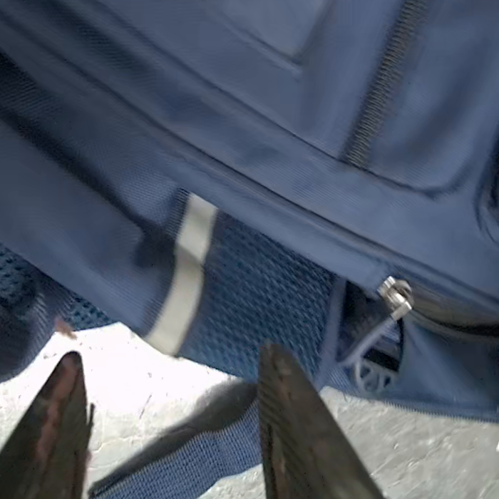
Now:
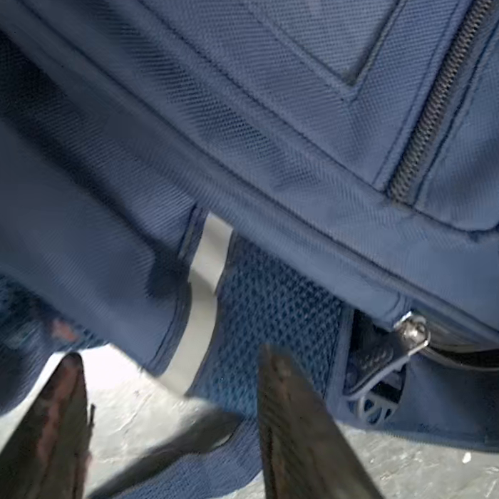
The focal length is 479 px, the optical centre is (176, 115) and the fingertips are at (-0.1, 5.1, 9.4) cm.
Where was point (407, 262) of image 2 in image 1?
[379, 227]
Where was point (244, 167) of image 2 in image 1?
[210, 145]
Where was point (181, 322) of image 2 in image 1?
[166, 288]
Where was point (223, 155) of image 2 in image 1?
[189, 135]
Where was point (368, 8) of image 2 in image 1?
out of view
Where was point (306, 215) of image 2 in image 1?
[274, 187]
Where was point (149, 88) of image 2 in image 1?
[116, 79]
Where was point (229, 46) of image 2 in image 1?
[182, 38]
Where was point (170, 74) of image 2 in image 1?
[132, 66]
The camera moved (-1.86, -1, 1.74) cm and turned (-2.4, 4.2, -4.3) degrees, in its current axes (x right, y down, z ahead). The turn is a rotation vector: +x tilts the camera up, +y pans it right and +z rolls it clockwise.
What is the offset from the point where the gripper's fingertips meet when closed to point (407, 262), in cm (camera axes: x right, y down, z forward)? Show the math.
Same point in image 1: (379, 227)
Lens distortion: small
Without the rotation = (379, 227) rotated by (2.4, -4.2, 4.3) degrees = (329, 216)
Shift in x = 329 − 407 = -78 px
Pixels from centre = 329 − 176 = 153 px
Depth = (focal length × move right − pixels from centre × move ahead) / shift = (479 × (-1.86) − 153 × 1.74) / (-78) = (-890.94 − 266.22) / (-78) = -1157.16 / (-78) = 14.8 cm
Right of the camera ≈ 7.2 cm
Down from the camera ≈ 4.3 cm
From the fingertips = (right, down, depth) − fingertips = (7.2, 4.3, 14.8) − (-0.1, 5.1, 9.4) = (7.3, -0.8, 5.4) cm
Between the fingers? no
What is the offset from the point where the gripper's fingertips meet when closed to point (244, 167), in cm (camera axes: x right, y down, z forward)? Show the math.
Same point in image 1: (210, 145)
Lens distortion: small
Without the rotation = (210, 145) rotated by (2.4, -4.2, 4.3) degrees = (173, 126)
Shift in x = 173 − 244 = -71 px
Pixels from centre = 173 − 176 = -3 px
Depth = (focal length × move right − pixels from centre × move ahead) / shift = (479 × (-1.86) − (-3) × 1.74) / (-71) = (-890.94 − (-5.22)) / (-71) = -885.72 / (-71) = 12.5 cm
Right of the camera = (x − centre x) × depth / focal length = (244 − 176) × 12.5 / 479 = 1.8 cm
Down from the camera = (y − centre y) × depth / focal length = (167 − 115) × 12.5 / 479 = 1.4 cm
From the fingertips = (right, down, depth) − fingertips = (1.8, 1.4, 12.5) − (-0.1, 5.1, 9.4) = (1.9, -3.7, 3.1) cm
Between the fingers? no
